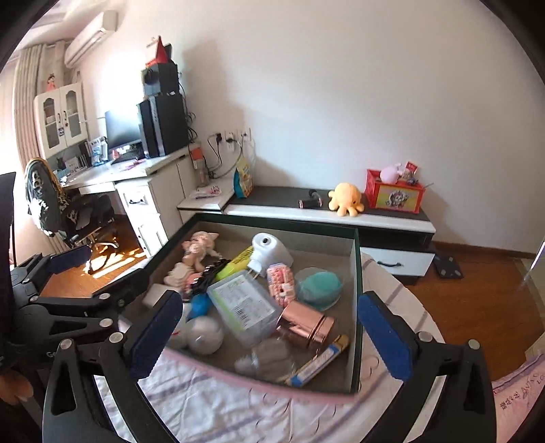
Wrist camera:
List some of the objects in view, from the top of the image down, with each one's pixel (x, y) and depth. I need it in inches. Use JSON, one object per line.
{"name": "clear plastic bottle", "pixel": [201, 172], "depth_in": 51.1}
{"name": "pink figurine", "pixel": [390, 175], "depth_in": 39.0}
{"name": "red box", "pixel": [401, 196], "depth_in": 39.0}
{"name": "orange octopus plush toy", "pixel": [345, 197], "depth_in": 39.5}
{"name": "pink figurine", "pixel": [200, 244], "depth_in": 12.1}
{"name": "white plastic device", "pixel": [268, 250], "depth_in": 10.9}
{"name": "clear plastic container", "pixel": [244, 306], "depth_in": 8.9}
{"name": "rose gold metal jar", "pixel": [306, 327], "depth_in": 7.5}
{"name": "white round object", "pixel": [205, 335], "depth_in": 7.4}
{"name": "clear plastic bottle", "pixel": [271, 360], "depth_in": 7.1}

